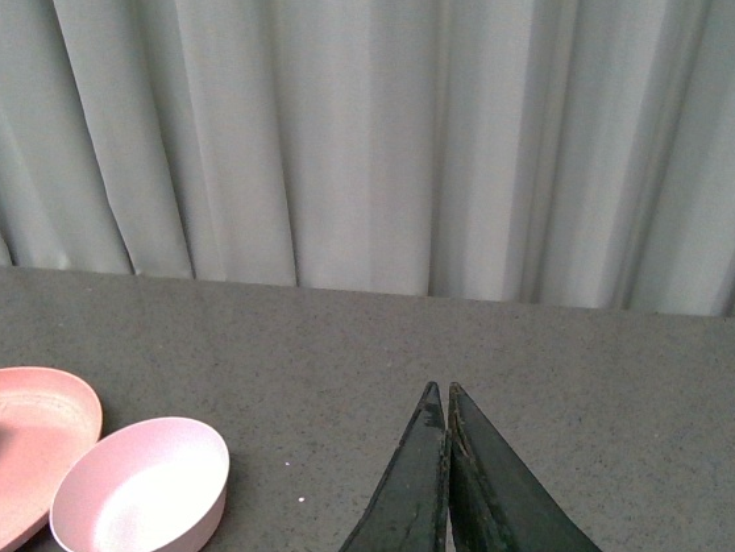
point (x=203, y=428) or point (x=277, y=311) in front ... Point (x=203, y=428).
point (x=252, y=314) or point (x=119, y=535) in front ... Point (x=119, y=535).
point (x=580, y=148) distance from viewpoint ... 59.0 centimeters.
